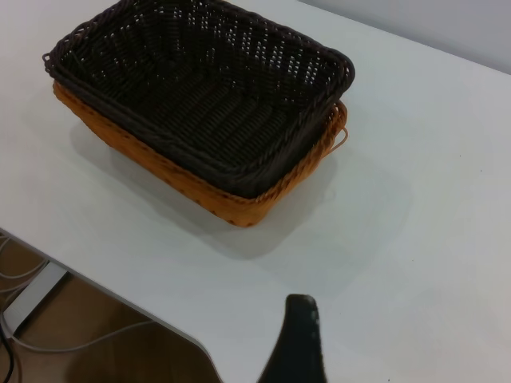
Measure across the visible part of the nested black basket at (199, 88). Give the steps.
Real span ≈ 30.4 cm
Edge pixels: (98, 15), (315, 141)
Span in pixels = √((315 − 98)² + (141 − 15)²) = 251 px
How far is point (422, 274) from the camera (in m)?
0.528
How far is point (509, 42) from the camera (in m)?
0.707
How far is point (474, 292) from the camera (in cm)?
51.7
